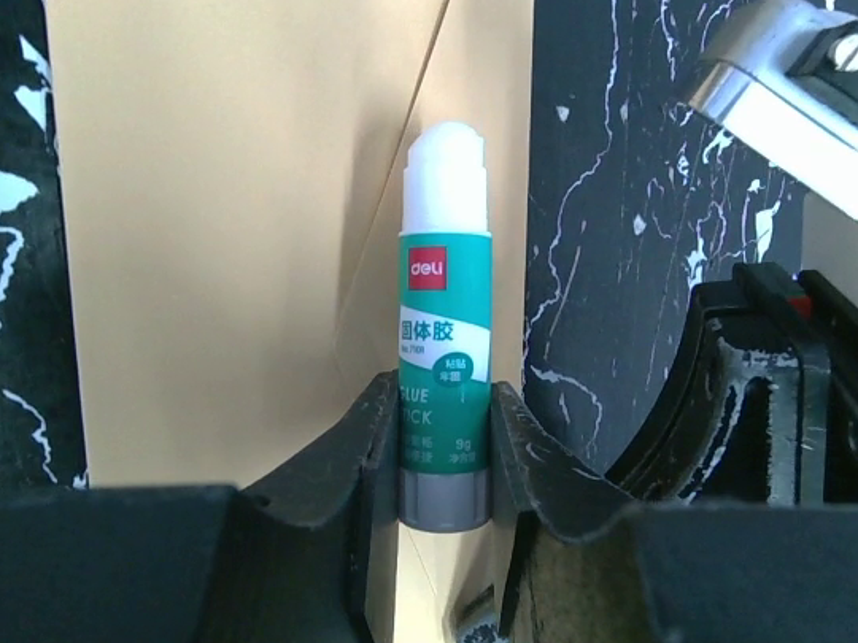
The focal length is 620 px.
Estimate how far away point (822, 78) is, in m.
0.097
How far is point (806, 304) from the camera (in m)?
0.132
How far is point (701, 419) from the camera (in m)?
0.124
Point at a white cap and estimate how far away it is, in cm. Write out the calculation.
Location: (445, 172)
Edges: (444, 123), (444, 231)
Size in pixels = 231 - 123 = 108 px
Real size ≈ 2.3 cm
Distance = focal length * real size / size in pixels = 620 * 2.3 / 108 = 13.2 cm
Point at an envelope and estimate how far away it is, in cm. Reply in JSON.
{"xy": [251, 77], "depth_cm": 12.4}
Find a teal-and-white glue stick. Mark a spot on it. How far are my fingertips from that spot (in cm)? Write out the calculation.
Where the fingertips would meet: pixel (448, 394), depth ≈ 14.9 cm
Teal-and-white glue stick: pixel (445, 272), depth ≈ 12.1 cm
Ahead = object depth - fingertip depth = 12.1 - 14.9 = -2.8 cm
Right of the fingertips ≈ 0.0 cm
Down from the fingertips ≈ -2.7 cm
Distance = sqrt(ahead^2 + right^2 + down^2) = sqrt((-2.8)^2 + 0.0^2 + (-2.7)^2) = 3.9 cm
